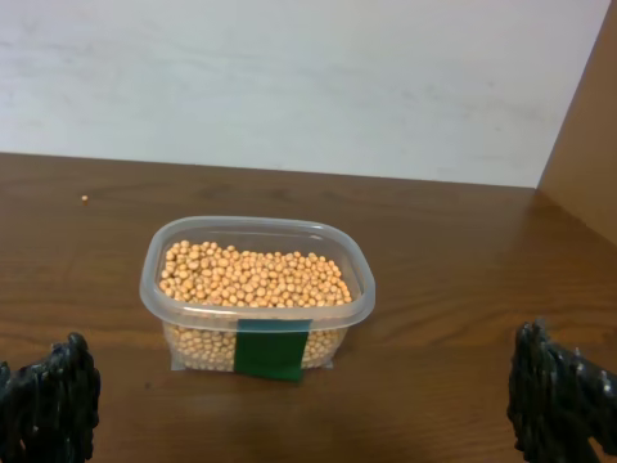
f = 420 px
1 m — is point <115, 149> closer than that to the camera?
yes
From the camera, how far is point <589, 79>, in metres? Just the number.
0.621
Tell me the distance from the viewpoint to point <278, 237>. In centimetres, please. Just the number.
34.8
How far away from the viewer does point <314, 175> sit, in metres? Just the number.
0.627
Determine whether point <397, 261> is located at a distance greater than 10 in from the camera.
yes
